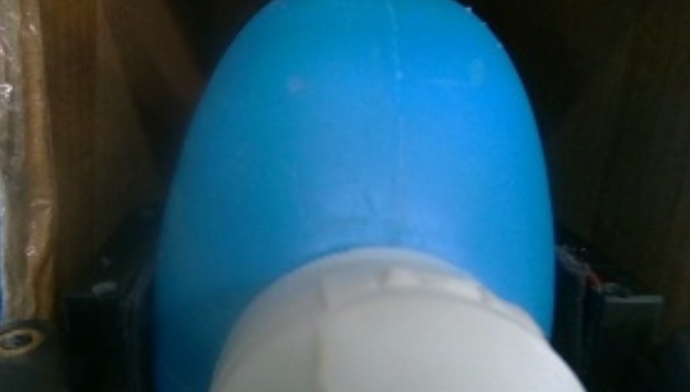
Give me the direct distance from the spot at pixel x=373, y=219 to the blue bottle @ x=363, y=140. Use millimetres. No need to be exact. 10 mm.
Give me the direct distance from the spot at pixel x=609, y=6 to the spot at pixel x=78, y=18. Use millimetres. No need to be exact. 94 mm.
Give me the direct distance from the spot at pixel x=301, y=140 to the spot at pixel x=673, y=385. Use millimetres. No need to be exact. 52 mm.
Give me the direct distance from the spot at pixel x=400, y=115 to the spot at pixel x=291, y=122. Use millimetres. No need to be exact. 14 mm.
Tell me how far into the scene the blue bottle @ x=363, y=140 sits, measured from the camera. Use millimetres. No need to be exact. 69 mm.
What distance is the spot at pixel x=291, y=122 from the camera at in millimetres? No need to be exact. 69 mm.
